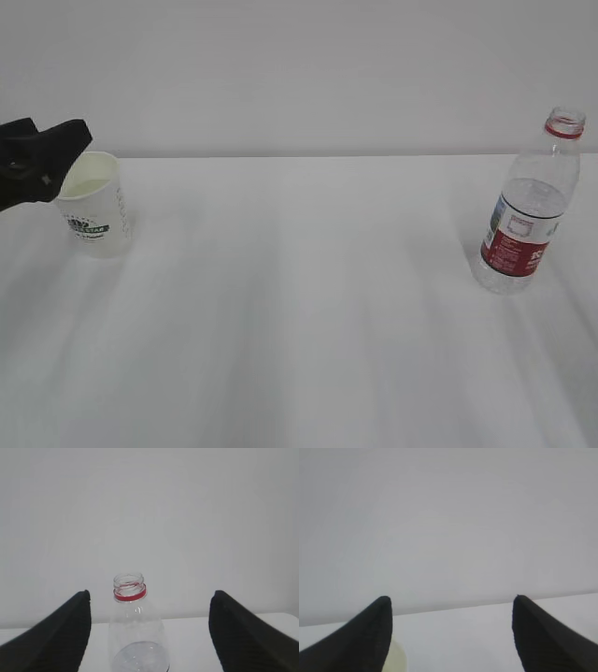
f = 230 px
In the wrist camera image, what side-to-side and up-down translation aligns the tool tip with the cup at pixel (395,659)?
left: 0.054 m, down: 0.106 m
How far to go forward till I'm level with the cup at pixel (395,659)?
roughly 0.072 m
